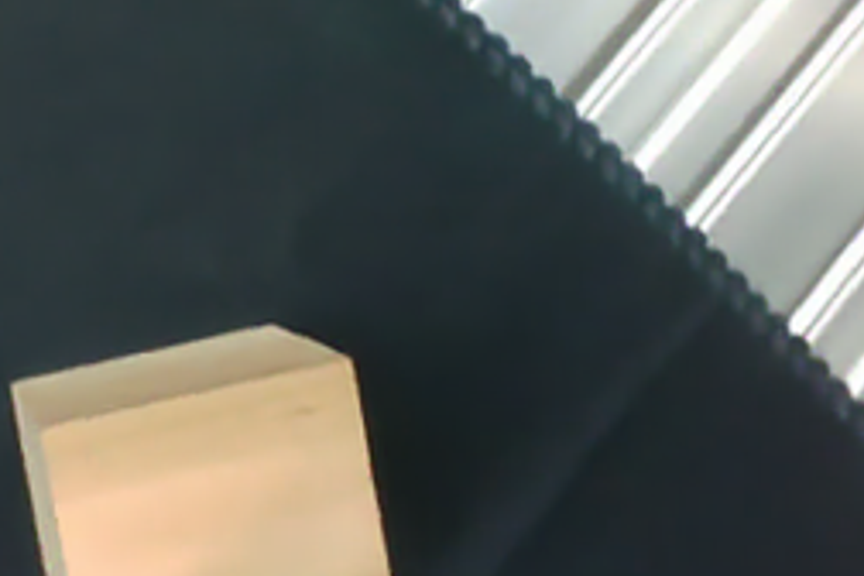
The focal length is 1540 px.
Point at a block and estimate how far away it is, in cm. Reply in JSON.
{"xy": [193, 444], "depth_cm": 28.6}
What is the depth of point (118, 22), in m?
0.335
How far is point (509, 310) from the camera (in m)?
0.361
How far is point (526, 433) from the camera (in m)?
0.363
